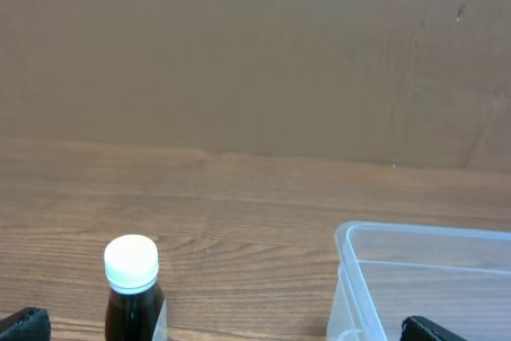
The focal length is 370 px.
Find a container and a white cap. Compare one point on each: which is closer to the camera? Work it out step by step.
Container: at (491, 282), depth ≈ 28.3 cm
White cap: at (130, 251), depth ≈ 20.8 cm
Compare the depths: 20.8 < 28.3
Closer: white cap
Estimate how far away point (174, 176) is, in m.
0.528
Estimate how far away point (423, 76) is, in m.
0.533
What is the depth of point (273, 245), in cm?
40.3
